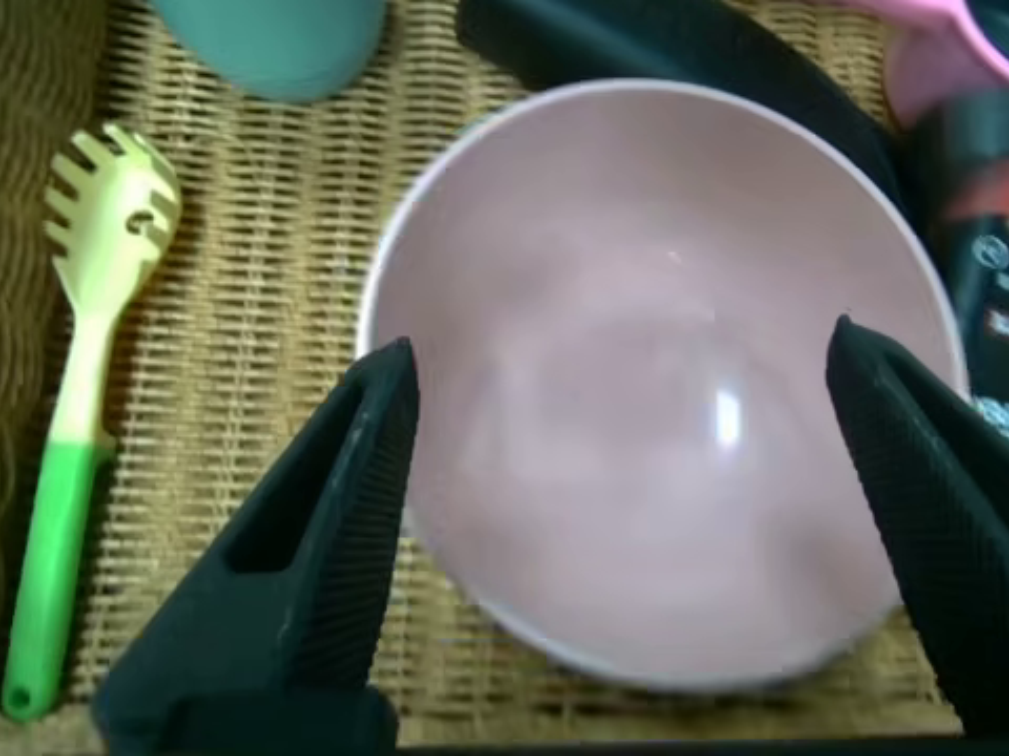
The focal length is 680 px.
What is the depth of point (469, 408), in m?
0.208
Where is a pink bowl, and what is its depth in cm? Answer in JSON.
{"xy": [642, 379], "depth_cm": 23.9}
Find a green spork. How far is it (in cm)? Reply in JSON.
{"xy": [78, 400], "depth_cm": 20.2}
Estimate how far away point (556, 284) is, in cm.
22.9
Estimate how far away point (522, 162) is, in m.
0.188
